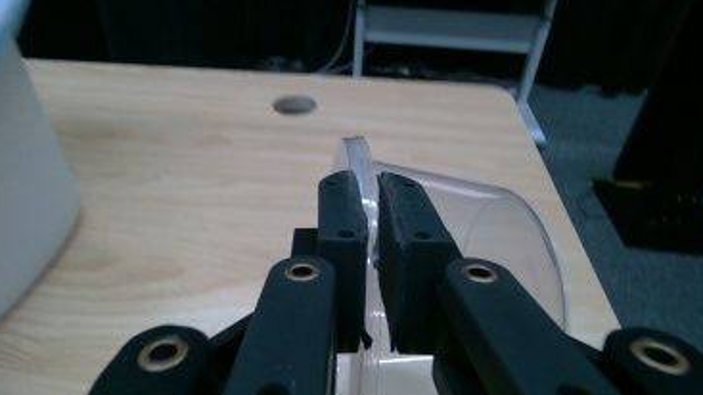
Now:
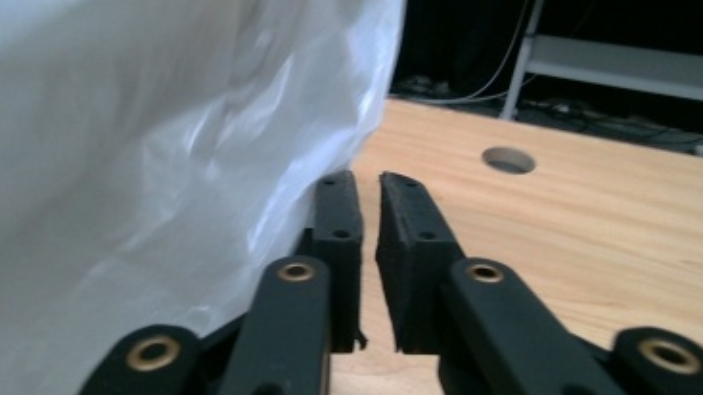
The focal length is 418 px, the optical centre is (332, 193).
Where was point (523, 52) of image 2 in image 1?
[359, 23]
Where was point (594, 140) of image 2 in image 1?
[368, 81]
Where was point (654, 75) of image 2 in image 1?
[466, 33]
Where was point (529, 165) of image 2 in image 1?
[312, 107]
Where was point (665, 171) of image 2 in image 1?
[417, 97]
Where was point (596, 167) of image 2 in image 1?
[365, 101]
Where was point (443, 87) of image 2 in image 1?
[297, 64]
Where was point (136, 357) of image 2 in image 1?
on the gripper
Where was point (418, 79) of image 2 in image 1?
[273, 60]
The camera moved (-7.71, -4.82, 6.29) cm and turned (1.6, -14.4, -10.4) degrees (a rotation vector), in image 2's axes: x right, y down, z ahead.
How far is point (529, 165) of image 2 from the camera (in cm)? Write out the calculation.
Same point in image 1: (312, 107)
Lens distortion: small
With the camera's turn undone = (312, 107) rotated by (-1.6, 14.4, 10.4) degrees = (433, 125)
Disparity in x = 433 - 529 = -96 px
Pixels from centre = 433 - 332 = 101 px
Depth = (focal length * move right - pixels from centre * move ahead) / disparity = (418 * (-7.71) - 101 * 6.29) / (-96) = (-3222.78 - 635.29) / (-96) = -3858.07 / (-96) = 40.2 cm
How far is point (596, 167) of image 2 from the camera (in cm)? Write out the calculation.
Same point in image 1: (365, 101)
Lens distortion: small
With the camera's turn undone = (365, 101) rotated by (-1.6, 14.4, 10.4) degrees = (490, 126)
Disparity in x = 490 - 596 = -106 px
Pixels from centre = 490 - 332 = 158 px
Depth = (focal length * move right - pixels from centre * move ahead) / disparity = (418 * (-7.71) - 158 * 6.29) / (-106) = (-3222.78 - 993.82) / (-106) = -4216.6 / (-106) = 39.8 cm
